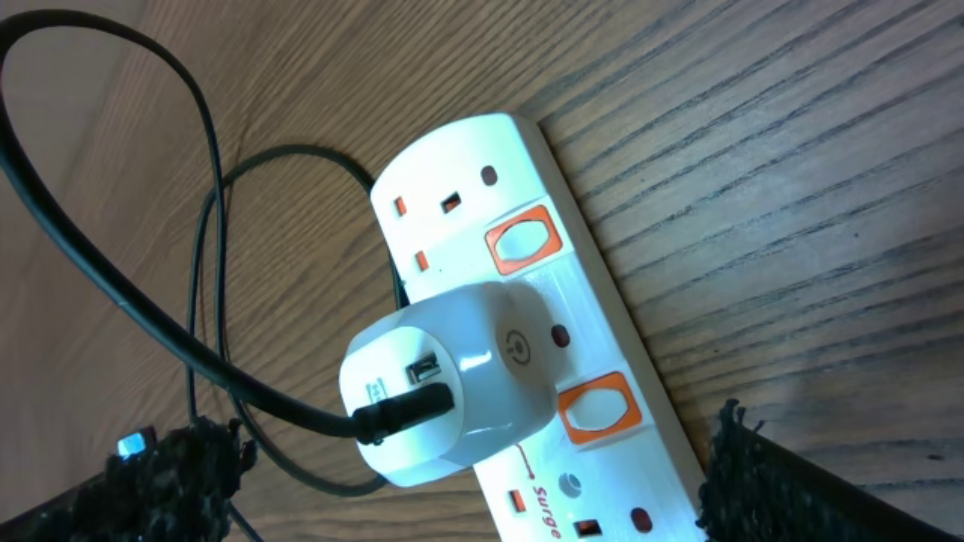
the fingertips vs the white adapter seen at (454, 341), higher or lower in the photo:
lower
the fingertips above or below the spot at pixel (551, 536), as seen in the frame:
above
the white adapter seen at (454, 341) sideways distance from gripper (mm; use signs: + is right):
-6
